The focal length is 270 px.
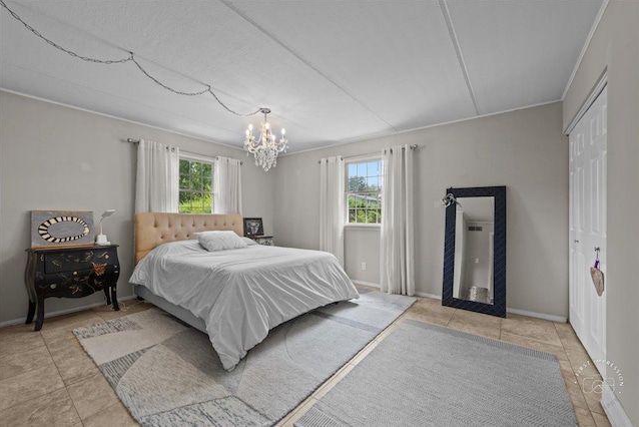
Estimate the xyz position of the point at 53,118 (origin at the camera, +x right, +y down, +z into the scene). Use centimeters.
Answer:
(-311, -111, 318)

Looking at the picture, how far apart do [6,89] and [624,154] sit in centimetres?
525

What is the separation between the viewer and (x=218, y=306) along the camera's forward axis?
2312 mm

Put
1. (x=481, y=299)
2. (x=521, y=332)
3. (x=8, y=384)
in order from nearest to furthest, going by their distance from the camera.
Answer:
1. (x=8, y=384)
2. (x=521, y=332)
3. (x=481, y=299)

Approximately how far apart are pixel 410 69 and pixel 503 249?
2.43 m

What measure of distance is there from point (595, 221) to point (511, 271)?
1412 millimetres

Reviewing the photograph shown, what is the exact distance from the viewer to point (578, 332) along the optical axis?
2.64 meters

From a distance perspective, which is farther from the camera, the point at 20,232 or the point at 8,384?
the point at 20,232

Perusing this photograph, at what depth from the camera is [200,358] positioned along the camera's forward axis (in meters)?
2.24

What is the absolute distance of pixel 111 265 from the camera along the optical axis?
10.8 feet

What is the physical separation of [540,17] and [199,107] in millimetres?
3306

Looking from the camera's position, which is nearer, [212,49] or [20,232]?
[212,49]

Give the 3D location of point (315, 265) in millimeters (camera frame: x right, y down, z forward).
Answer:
(-42, 627, 3302)

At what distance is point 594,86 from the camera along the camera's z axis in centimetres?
197

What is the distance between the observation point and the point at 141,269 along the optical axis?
3.49 metres

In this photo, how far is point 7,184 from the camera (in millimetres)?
2893

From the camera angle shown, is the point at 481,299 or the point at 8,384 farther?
the point at 481,299

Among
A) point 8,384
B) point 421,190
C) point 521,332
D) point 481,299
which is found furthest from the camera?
point 421,190

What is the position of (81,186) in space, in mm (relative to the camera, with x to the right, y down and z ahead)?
(-2970, -331, 3393)

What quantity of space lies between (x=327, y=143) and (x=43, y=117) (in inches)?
149

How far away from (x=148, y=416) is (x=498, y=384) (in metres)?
2.29

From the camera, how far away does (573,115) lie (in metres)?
2.55

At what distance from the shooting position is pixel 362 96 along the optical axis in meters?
3.05
